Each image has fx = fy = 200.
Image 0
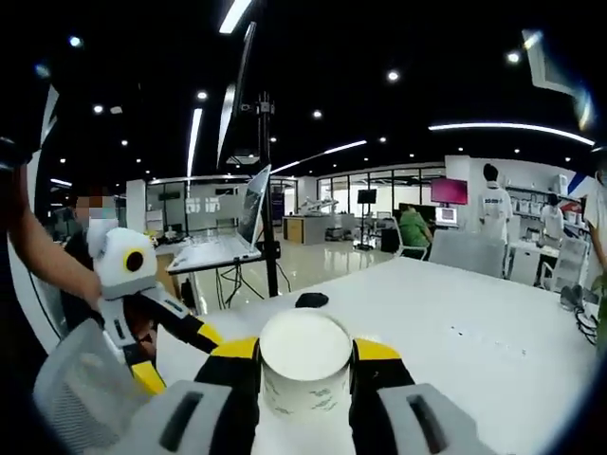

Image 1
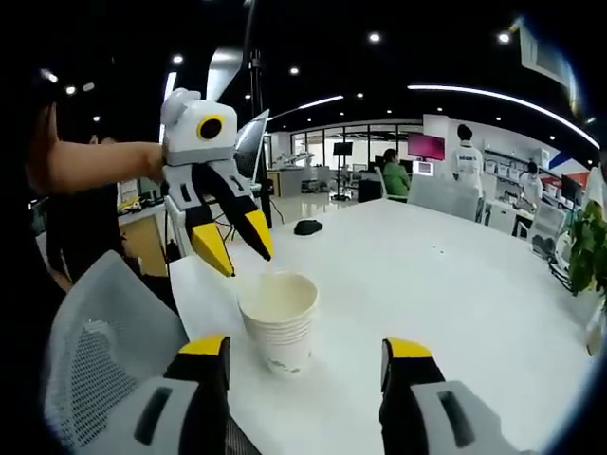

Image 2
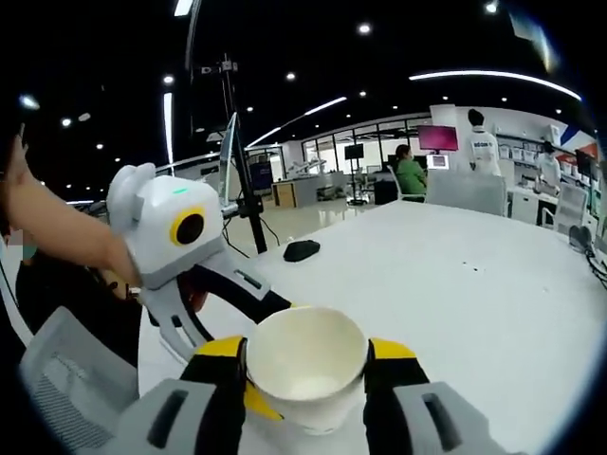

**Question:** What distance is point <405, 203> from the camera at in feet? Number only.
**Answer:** 3.0

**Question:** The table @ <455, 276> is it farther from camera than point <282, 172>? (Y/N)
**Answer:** N.

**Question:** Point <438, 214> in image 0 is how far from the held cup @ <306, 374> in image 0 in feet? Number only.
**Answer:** 10.0

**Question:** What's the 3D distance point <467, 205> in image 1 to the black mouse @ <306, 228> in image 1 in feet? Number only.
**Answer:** 3.0

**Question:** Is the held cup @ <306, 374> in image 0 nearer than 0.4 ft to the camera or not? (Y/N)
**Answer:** Y.

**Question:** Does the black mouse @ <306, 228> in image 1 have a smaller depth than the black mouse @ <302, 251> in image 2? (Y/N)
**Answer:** N.

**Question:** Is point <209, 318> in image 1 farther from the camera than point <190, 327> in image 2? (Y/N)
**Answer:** Y.

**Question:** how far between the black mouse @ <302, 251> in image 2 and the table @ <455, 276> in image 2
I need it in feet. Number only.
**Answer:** 1.2

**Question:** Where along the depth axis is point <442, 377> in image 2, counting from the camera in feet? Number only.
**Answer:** 0.5

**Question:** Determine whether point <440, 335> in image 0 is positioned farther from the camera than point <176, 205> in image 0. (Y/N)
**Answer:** N.

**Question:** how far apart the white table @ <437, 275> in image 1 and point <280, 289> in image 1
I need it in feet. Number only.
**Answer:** 1.3

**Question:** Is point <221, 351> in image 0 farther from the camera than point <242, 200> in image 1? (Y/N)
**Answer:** N.

